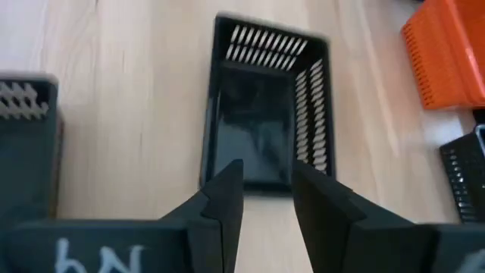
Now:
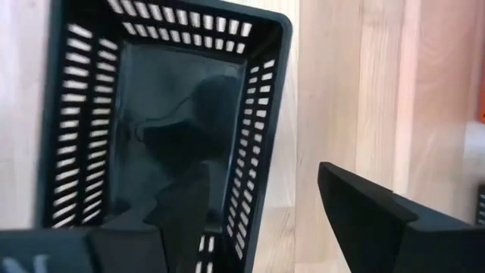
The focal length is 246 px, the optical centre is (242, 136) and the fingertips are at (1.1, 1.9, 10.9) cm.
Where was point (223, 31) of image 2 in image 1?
[287, 51]
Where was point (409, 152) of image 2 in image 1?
[394, 128]
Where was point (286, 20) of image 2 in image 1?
[327, 38]
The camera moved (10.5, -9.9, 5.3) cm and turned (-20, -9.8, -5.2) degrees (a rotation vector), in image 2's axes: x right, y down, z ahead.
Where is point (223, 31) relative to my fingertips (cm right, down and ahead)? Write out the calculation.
Match in image 1: (287, 51)
Lens distortion: small
Without the rotation = (287, 51) rotated by (20, 9.8, 5.2) degrees = (363, -65)
Disparity in x = 363 - 223 = 140 px
Pixels from centre = 363 - 242 = 121 px
Depth = (focal length * move right - pixels from centre * move ahead) / disparity = (246 * 10.5 - 121 * 5.3) / 140 = (2583 - 641.3) / 140 = 1941.7 / 140 = 13.9 cm
Right of the camera = (x - centre x) * depth / focal length = (223 - 242) * 13.9 / 246 = -1.1 cm
Down from the camera = (y - centre y) * depth / focal length = (31 - 136) * 13.9 / 246 = -5.9 cm
From the fingertips = (right, down, depth) - fingertips = (-1.1, -5.9, 13.9) - (1.1, 1.9, 10.9) = (-2.2, -7.8, 3.0) cm
If I closed now, would that point be between the fingertips? no
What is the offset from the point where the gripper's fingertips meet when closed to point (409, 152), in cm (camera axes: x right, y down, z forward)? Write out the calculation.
Match in image 1: (394, 128)
Lens distortion: small
Without the rotation = (394, 128) rotated by (20, 9.8, 5.2) degrees = (479, 49)
Disparity in y = 49 - 152 = -103 px
Pixels from centre = 49 - 136 = -87 px
Depth = (focal length * move down - pixels from centre * move ahead) / disparity = (246 * (-9.9) - (-87) * 5.3) / (-103) = (-2435.4 - (-461.1)) / (-103) = -1974.3 / (-103) = 19.2 cm
Right of the camera: about 13.3 cm
Down from the camera: about 1.2 cm
From the fingertips = (right, down, depth) - fingertips = (13.3, 1.2, 19.2) - (1.1, 1.9, 10.9) = (12.2, -0.7, 8.3) cm
If I closed now, would that point be between the fingertips? no
